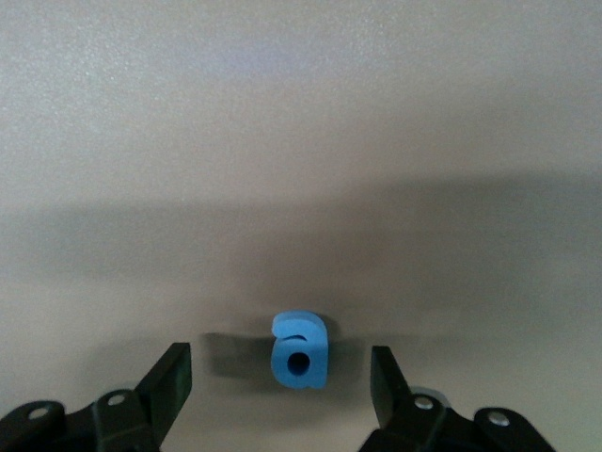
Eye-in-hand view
how far away is the spot at (277, 37) from the camera in this shot
I need it in cm. Roughly is fine. Digits only.
13
The small blue rounded letter at pixel (300, 350) from the spot at (149, 158), distance? I need it in cm. Roughly is fine. Digits only. (Use "NOT_FOUND" if it's out of view.)
10
What is the Euclidean distance between the spot at (278, 334) and the spot at (186, 282)? I need it in cm. Roughly is fine. Digits only.
4
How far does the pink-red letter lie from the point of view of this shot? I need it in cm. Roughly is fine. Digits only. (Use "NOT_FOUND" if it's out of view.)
NOT_FOUND
